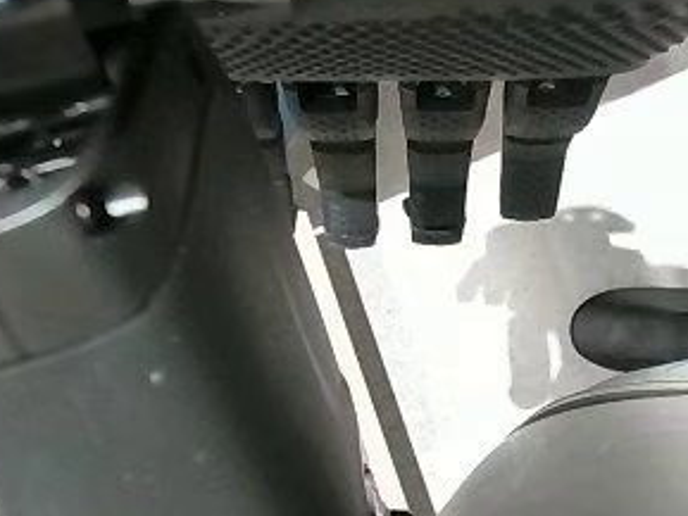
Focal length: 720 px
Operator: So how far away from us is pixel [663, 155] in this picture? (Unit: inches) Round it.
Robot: 23
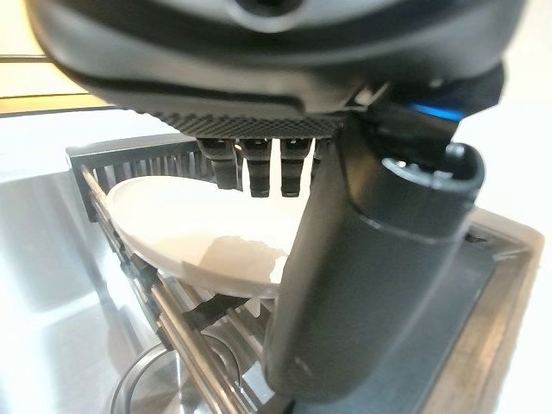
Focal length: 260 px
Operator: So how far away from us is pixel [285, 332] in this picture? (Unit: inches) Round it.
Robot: 3
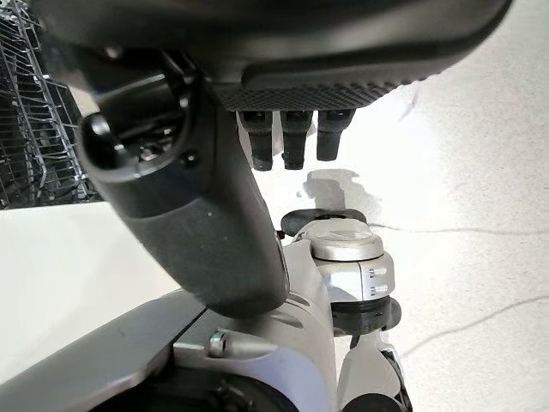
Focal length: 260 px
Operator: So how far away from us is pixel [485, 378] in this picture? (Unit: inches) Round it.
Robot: 23
